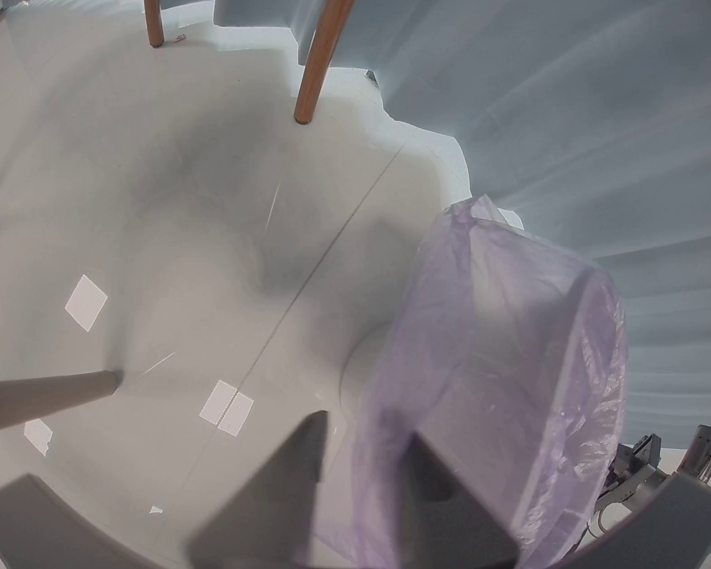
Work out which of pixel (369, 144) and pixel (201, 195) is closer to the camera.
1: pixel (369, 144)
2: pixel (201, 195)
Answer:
2
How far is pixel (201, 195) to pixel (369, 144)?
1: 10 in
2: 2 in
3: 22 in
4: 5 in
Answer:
1
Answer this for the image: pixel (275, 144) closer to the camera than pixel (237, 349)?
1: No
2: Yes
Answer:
1
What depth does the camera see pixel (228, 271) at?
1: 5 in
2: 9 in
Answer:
2
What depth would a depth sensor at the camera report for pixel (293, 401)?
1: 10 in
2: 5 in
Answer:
1
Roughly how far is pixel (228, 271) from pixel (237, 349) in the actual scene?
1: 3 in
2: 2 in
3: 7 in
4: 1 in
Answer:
1
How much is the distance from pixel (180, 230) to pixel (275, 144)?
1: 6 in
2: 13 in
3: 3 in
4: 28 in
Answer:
1
